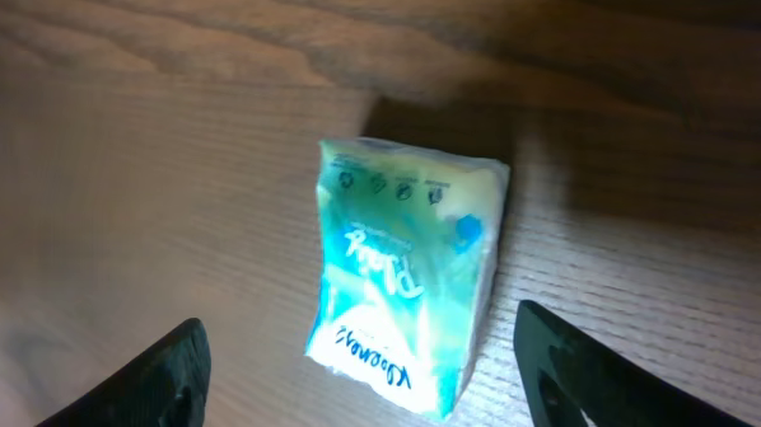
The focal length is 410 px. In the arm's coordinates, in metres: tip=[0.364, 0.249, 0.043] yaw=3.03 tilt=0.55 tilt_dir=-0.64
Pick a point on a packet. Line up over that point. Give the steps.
Packet: pixel (409, 198)
Spot straight below the gripper: (387, 310)
Error right in the picture ≈ 0.005 m
Error up in the picture ≈ 0.032 m
Picture right, in the arm's axes = (cos(yaw), sin(yaw)) = (cos(3.03), sin(3.03)) = (-0.994, 0.111)
Picture up, in the arm's axes = (-sin(yaw), cos(yaw)) = (-0.111, -0.994)
Move = error right * picture right + error up * picture up = 0.005 * (-0.994, 0.111) + 0.032 * (-0.111, -0.994) = (-0.009, -0.031) m
New position = tip + move = (0.364, 0.249) + (-0.009, -0.031) = (0.355, 0.218) m
Distance to move = sqrt((-0.009)^2 + (-0.031)^2) = 0.032 m
Lined up to begin with (within 0.02 m)? 0.032 >= 0.02, so no
